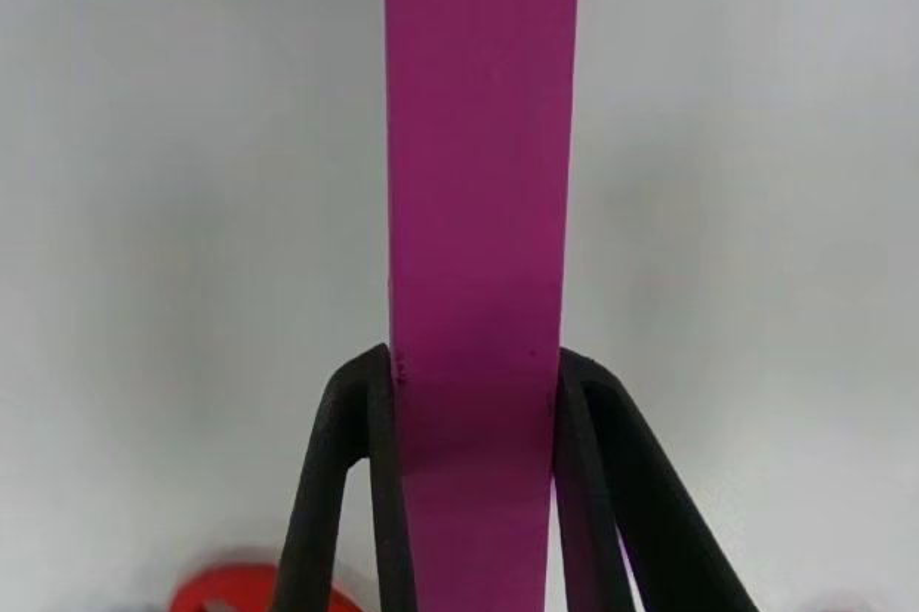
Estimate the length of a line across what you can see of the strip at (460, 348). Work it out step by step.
True size ≈ 2.1 cm
Edges: (391, 348), (558, 348)
Size in pixels = 558 − 391 = 167 px
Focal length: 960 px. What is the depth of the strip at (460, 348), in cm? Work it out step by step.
Distance = focal length × true size / size in pixels = 960 × 2.1 / 167 = 12.1 cm
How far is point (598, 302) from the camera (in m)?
0.19
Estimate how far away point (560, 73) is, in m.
0.11
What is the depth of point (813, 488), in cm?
19.4
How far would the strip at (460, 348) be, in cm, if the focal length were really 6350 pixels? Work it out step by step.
Distance = focal length × true size / size in pixels = 6350 × 2.1 / 167 = 79.9 cm
